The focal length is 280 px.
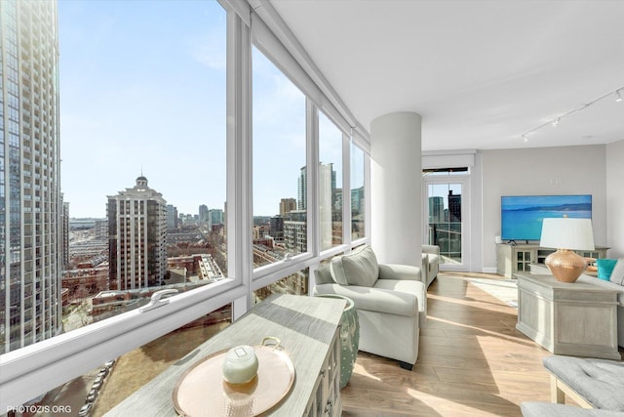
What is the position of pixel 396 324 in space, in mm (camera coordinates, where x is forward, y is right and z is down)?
(2213, 672, 924)

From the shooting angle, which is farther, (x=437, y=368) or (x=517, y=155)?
(x=517, y=155)

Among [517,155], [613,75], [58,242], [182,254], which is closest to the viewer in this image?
[58,242]

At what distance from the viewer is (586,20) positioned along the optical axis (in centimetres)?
194

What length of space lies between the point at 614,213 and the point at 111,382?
295 inches

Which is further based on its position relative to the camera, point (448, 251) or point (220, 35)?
point (448, 251)

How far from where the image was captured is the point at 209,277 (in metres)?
1.66

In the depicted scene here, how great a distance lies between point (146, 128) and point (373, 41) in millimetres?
1788

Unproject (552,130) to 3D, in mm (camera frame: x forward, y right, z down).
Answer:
(4473, 3870, -1256)

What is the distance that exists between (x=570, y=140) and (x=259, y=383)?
6665 mm

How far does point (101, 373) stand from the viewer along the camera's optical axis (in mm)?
1086

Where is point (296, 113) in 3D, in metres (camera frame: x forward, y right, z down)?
(2.80, -0.15, -0.95)

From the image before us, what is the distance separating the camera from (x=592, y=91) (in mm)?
3057

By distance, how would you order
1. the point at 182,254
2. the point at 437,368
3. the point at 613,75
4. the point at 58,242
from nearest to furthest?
the point at 58,242 < the point at 182,254 < the point at 437,368 < the point at 613,75

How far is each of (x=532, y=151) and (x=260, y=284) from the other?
6.28 meters

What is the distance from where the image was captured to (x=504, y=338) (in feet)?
8.97

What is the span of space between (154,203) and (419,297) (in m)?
2.38

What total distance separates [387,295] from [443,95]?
2.32 meters

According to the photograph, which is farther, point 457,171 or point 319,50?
point 457,171

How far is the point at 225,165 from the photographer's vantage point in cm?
177

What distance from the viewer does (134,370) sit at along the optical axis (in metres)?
1.21

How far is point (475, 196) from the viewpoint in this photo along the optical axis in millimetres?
5910

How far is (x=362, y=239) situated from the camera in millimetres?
4836
